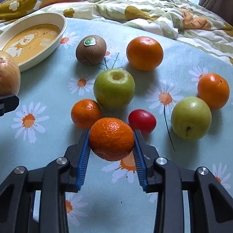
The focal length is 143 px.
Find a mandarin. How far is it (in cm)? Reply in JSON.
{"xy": [111, 138], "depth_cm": 9.6}
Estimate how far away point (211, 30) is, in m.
0.61
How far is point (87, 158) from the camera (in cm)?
9.8
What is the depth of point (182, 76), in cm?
22.4
